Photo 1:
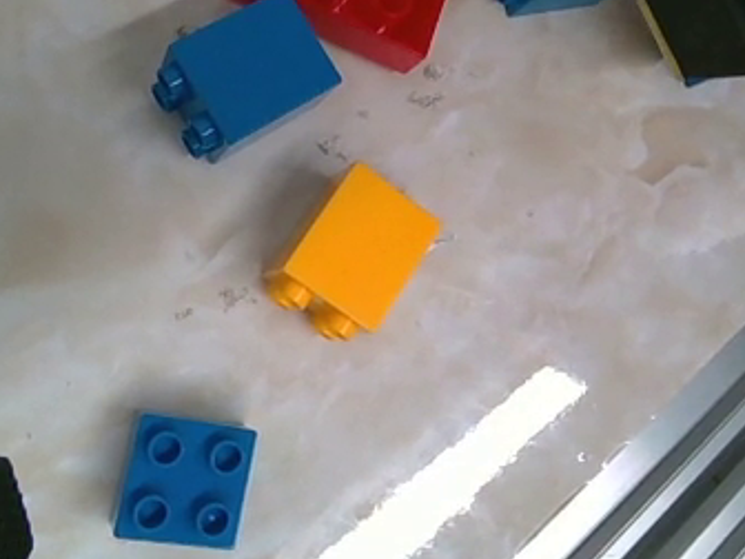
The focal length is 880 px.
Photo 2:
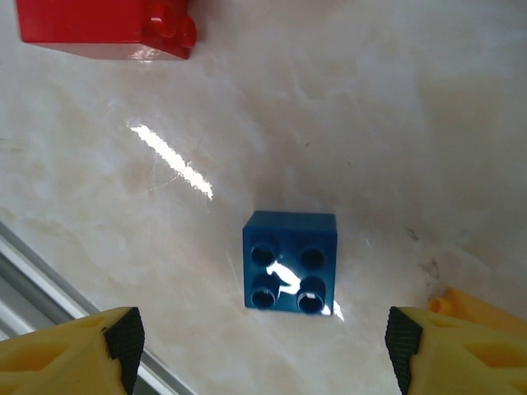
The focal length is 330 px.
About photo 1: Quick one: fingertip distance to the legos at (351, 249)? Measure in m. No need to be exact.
0.15
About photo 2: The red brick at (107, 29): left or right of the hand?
left
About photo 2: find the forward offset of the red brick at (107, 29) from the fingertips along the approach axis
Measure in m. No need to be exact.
0.03
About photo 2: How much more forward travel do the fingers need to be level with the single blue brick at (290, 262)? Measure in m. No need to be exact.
0.02
